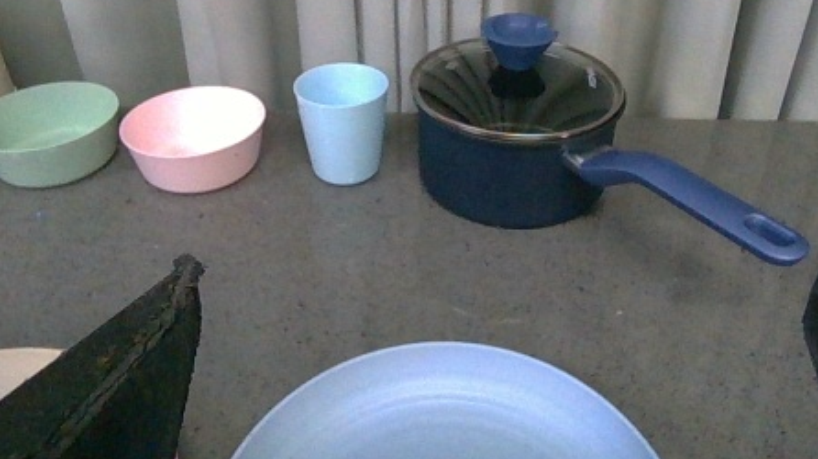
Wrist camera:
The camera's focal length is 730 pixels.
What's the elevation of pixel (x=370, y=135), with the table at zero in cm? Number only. 4.6
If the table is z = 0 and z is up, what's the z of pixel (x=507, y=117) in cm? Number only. 7.8
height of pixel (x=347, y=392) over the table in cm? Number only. 1.9
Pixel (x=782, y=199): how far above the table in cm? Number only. 0.0
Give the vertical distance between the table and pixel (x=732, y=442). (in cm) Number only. 0.0
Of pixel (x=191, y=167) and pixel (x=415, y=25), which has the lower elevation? pixel (x=191, y=167)
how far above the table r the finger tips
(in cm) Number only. 27.6
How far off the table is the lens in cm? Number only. 34.6
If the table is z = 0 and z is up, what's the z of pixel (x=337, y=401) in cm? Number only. 1.7
